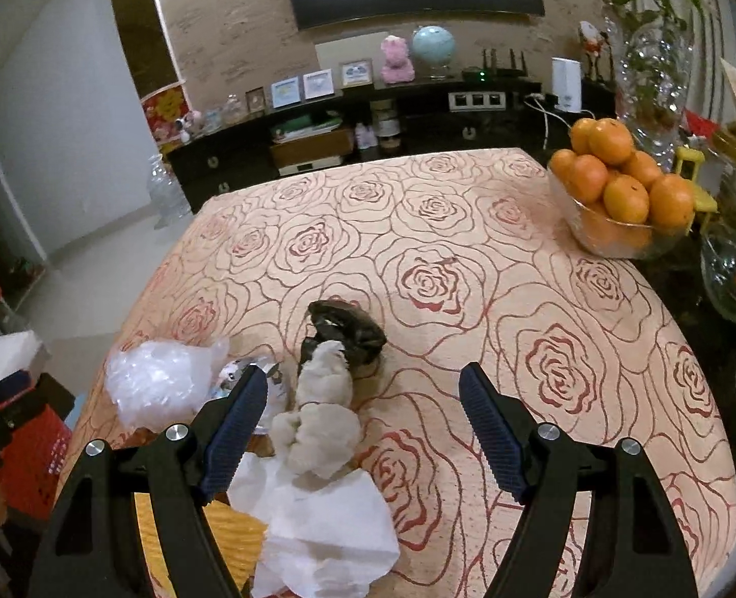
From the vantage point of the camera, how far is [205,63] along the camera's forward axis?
1197 millimetres

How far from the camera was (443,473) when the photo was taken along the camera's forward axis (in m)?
0.174

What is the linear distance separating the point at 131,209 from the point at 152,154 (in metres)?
0.551

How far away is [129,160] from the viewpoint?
1.565 m

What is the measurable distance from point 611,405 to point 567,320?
87 mm

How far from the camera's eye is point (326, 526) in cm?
13.7

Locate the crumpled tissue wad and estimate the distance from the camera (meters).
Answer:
(321, 417), 0.174 meters

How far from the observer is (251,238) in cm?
42.4

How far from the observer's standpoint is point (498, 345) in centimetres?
23.3

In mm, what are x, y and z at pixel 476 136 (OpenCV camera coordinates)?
(436, -641, 1080)

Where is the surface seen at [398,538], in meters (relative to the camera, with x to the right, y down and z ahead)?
(0.019, 0.144, 0.148)

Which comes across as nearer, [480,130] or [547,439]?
[547,439]

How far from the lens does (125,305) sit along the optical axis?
44.27 inches

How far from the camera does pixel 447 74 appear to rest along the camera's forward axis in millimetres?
1099

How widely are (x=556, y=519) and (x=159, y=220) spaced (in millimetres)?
2284

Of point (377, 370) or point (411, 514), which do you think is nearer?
point (411, 514)

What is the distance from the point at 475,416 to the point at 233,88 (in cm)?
188.2

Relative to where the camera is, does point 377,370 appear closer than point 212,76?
Yes
